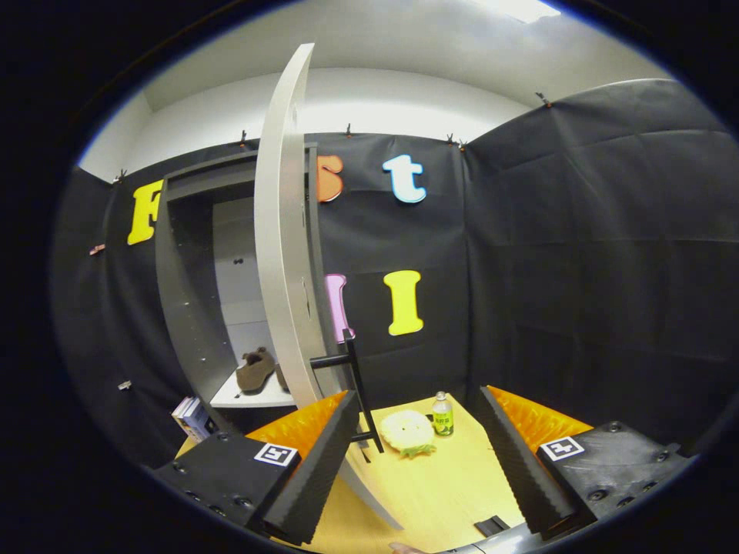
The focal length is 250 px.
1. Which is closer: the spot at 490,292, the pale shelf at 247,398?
the pale shelf at 247,398
